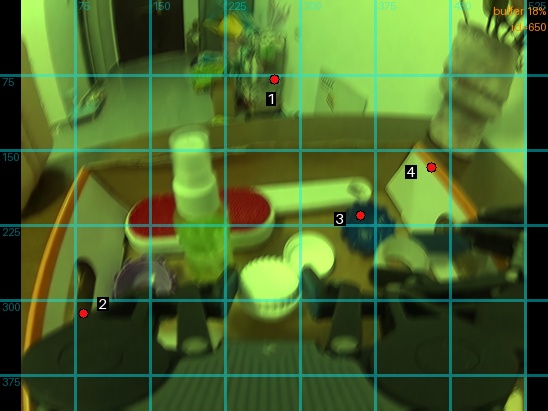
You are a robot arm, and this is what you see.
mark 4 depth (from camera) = 20.9 cm
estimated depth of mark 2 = 12.4 cm
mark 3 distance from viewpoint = 21.7 cm
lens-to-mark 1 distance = 167.0 cm
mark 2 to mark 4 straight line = 31.0 cm
